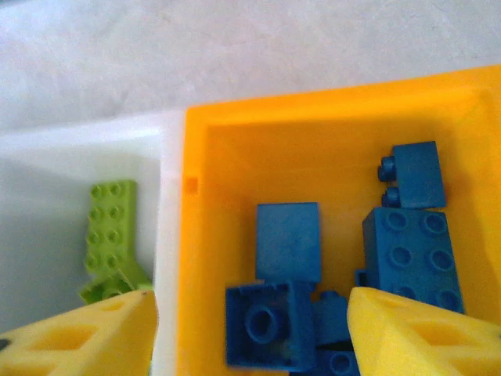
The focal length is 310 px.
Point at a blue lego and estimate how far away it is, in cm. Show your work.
Location: (412, 166)
Opposite edges: (406, 145), (414, 208)
Size in pixels = √((414 - 406)² + (208 - 145)²) = 64 px
Real size ≈ 3.0 cm
Distance = focal length × real size / size in pixels = 310 × 3.0 / 64 = 14.5 cm
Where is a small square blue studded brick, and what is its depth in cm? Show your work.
Location: (270, 334)
Opposite edges: (226, 326), (312, 326)
Size in pixels = 312 - 226 = 86 px
Real size ≈ 3.7 cm
Distance = focal length × real size / size in pixels = 310 × 3.7 / 86 = 13.3 cm
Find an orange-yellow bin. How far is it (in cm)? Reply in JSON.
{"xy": [311, 146], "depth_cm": 14.3}
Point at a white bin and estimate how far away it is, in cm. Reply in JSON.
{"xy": [51, 166], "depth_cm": 17.8}
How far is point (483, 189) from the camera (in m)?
0.106
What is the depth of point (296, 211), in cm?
15.4
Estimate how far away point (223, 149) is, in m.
0.139
